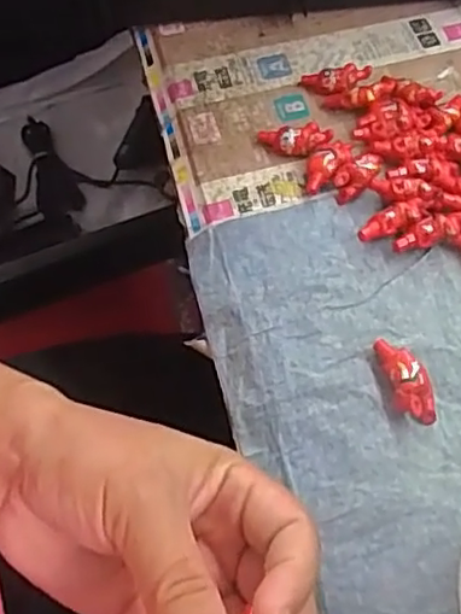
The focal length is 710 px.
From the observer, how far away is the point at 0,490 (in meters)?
0.289

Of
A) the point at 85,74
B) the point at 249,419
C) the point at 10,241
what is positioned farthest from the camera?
the point at 85,74

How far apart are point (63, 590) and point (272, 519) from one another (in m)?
0.083

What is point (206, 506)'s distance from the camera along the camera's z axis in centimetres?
28.4

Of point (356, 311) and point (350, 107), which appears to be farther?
point (350, 107)

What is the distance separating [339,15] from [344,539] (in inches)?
12.88

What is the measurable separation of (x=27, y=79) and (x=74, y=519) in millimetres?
629

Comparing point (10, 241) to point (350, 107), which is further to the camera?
point (10, 241)

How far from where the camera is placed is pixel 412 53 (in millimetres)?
438

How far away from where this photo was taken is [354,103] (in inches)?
16.16

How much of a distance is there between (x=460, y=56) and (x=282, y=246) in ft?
0.618

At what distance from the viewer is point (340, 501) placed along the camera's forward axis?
1.063ft

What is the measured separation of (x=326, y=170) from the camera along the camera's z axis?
0.388m

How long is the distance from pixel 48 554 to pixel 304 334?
14.6 centimetres

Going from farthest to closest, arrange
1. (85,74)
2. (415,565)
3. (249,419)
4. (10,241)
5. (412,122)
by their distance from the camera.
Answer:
(85,74) → (10,241) → (412,122) → (249,419) → (415,565)

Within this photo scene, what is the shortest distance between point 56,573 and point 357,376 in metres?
0.151

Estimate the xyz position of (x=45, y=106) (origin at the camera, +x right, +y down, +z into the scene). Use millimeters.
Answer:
(-200, -220, 768)

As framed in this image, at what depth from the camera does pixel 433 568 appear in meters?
0.311

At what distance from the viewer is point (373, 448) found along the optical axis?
0.332m

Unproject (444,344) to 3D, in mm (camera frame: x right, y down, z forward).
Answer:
(106, 17, 350)

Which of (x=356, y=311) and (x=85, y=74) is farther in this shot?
(x=85, y=74)

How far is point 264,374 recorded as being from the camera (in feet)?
1.154

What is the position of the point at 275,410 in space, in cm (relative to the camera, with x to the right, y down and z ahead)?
(2.2, 4.6, 34.2)
